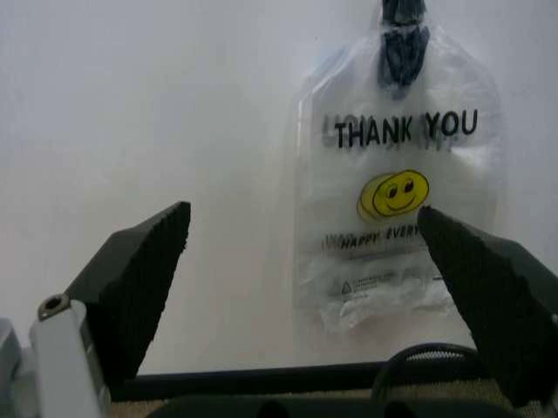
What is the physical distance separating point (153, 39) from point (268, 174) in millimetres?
243

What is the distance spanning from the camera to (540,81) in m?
0.487

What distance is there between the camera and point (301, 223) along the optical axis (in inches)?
18.28

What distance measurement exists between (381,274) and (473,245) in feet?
1.453

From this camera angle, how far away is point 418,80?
44.0 cm

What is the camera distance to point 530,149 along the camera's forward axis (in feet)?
1.695

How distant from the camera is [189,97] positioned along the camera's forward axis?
464 millimetres

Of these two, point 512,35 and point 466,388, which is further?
point 466,388

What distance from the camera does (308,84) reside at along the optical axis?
46.7 centimetres

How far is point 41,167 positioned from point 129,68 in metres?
0.209

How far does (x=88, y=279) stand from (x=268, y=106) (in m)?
0.425

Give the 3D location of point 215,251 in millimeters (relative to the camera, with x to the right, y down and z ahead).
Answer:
(-116, 60, 538)

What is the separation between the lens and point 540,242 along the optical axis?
570 millimetres

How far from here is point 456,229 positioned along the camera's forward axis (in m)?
0.101

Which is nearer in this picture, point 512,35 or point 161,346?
point 512,35

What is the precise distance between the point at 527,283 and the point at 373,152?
0.400m

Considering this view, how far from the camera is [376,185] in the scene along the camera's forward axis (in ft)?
1.529

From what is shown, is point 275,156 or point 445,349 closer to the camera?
point 275,156

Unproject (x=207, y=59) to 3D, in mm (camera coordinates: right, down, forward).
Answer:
(-111, -179, 451)

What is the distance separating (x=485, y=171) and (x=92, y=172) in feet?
2.166

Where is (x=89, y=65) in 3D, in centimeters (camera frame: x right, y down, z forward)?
(-29.7, -17.0, 44.6)
